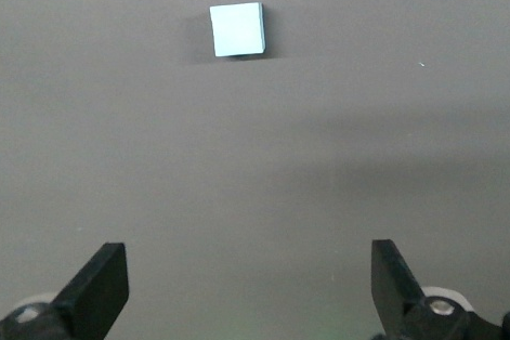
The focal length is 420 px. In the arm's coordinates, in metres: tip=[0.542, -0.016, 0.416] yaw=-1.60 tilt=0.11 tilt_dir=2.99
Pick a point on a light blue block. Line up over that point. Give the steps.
Light blue block: pixel (236, 23)
Where the gripper would land: (273, 95)
Gap right in the image ≈ -0.042 m
Gap up in the image ≈ 0.098 m
Image right, in the arm's axes = (cos(yaw), sin(yaw)) = (cos(-1.60), sin(-1.60)) = (-0.029, -1.000)
Image up, in the arm's axes = (-sin(yaw), cos(yaw)) = (1.000, -0.029)
Move = gap right × image right + gap up × image up = -0.042 × (-0.029, -1.000) + 0.098 × (1.000, -0.029) = (0.099, 0.039) m
Target = tip + move = (0.542, -0.016) + (0.099, 0.039) = (0.641, 0.023) m
Length of the move = √(0.099² + 0.039²) = 0.106 m
Already lined up (within 0.02 m)? 0.106 ≥ 0.02, so no
